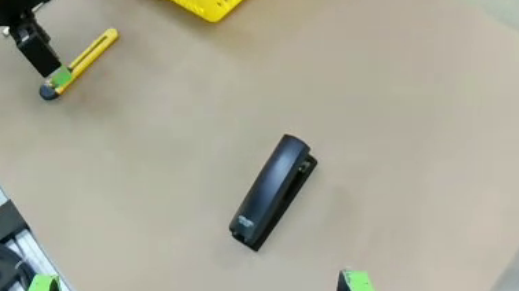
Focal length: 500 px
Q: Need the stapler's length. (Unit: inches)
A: 4.6
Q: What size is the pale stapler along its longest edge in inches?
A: no pale stapler visible
